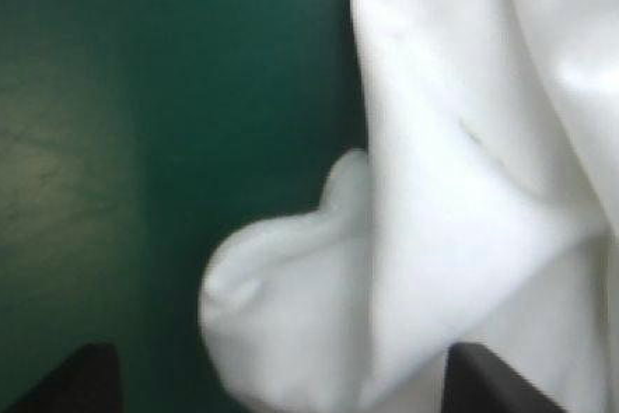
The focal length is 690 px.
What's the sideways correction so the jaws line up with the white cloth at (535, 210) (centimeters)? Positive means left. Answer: -4.3
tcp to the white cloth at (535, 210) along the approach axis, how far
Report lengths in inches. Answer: 0.5
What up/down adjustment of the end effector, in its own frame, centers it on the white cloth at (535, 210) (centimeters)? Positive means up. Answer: 2.9
